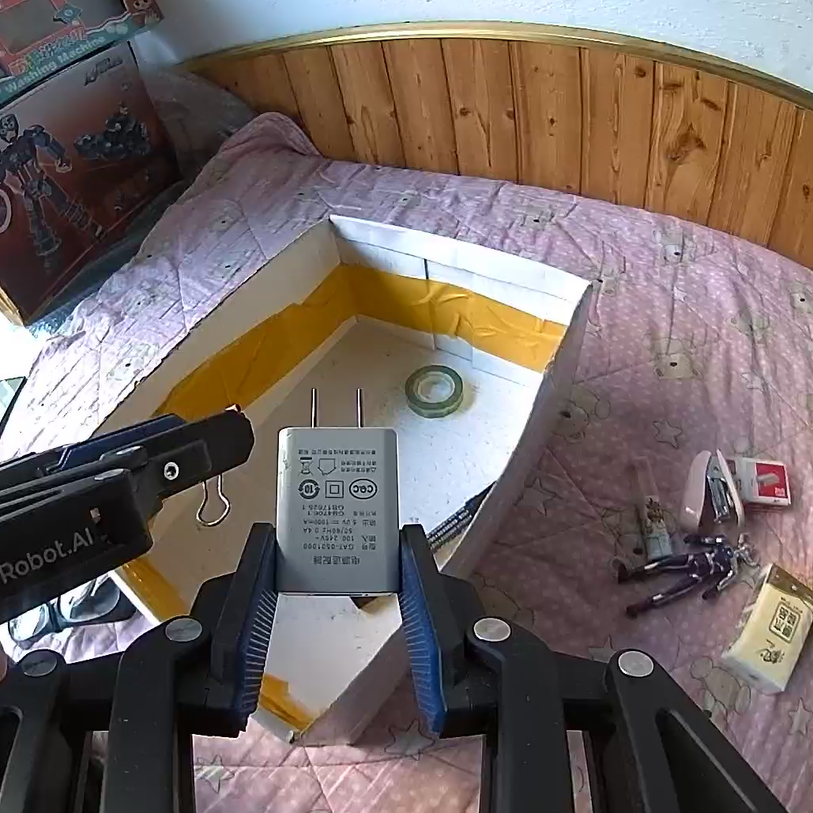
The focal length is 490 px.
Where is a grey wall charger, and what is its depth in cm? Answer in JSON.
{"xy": [338, 505], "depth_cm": 11.4}
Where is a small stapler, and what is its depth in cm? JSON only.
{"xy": [712, 493], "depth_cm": 25.9}
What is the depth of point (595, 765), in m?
0.055
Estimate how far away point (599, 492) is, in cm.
30.9
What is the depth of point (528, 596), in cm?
27.9
